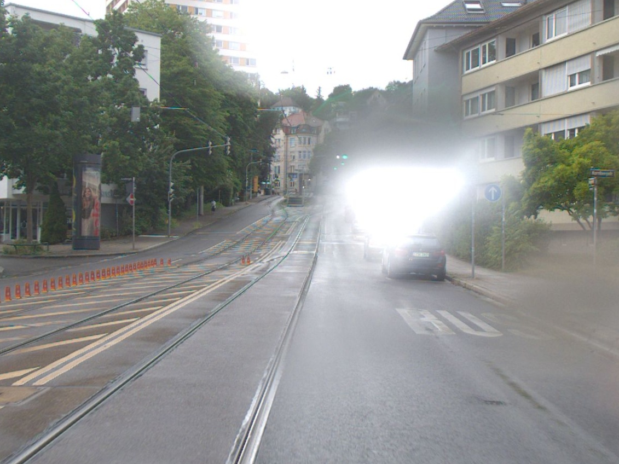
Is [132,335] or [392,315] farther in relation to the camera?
[392,315]

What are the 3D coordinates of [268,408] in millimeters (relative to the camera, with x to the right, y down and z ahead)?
(-346, 1435, 7547)

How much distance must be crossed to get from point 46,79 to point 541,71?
25.5 meters

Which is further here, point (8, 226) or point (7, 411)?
point (8, 226)

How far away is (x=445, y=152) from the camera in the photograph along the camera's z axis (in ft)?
192

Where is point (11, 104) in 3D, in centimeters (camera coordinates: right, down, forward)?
(-1246, -509, 3696)

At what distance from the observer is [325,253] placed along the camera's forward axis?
42.6m

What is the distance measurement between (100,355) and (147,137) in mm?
48319

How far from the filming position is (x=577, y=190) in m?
34.5

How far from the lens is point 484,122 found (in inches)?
2091

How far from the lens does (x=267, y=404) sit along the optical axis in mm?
7646

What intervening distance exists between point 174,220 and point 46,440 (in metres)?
65.6

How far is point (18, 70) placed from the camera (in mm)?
35960

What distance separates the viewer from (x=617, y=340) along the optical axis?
1206 cm

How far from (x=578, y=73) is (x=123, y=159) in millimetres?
26547

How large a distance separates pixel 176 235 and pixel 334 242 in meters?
13.5

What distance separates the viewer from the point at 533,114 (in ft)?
157

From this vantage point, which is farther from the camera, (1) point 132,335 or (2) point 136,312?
(2) point 136,312

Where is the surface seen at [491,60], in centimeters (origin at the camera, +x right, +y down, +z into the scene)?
(1088, -977, 5263)

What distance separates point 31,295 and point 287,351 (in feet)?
32.6

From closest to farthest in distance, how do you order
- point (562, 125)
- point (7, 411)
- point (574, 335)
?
point (7, 411)
point (574, 335)
point (562, 125)

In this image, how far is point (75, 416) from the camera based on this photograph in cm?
710

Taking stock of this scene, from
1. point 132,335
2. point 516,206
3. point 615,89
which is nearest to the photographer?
point 132,335
